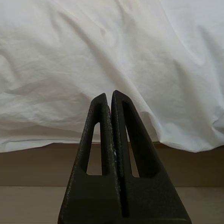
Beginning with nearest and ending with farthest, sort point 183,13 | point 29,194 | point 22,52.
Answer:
point 22,52 → point 183,13 → point 29,194

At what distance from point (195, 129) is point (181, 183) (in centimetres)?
43.6

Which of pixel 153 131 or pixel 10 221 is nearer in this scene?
pixel 153 131

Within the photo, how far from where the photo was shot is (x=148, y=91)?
0.454m

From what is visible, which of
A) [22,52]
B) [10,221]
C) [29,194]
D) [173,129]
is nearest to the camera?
[22,52]

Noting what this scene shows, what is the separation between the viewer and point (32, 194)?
822 millimetres

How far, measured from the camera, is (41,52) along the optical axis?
0.424 meters

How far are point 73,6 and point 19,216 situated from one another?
2.159 feet

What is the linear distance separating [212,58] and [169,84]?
0.085 m

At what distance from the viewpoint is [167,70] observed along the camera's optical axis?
17.29 inches

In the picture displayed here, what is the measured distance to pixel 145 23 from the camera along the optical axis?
1.454 feet

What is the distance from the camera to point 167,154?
76.7cm

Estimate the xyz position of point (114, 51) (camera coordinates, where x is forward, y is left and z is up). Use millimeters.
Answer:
(437, -4, 106)

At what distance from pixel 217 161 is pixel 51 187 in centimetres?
54.7

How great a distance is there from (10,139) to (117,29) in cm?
35.2

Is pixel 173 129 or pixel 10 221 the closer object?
pixel 173 129

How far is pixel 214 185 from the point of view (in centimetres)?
87.6

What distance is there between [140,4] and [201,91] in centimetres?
19.7

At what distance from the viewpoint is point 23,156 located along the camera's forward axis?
2.422 feet

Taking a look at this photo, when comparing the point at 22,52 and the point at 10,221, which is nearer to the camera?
the point at 22,52

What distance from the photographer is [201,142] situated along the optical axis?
0.504 m

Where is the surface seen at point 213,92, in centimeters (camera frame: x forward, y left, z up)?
(44.8, -17.5, 3.4)

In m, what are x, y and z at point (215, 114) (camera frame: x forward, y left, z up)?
(0.458, -0.182, -0.004)
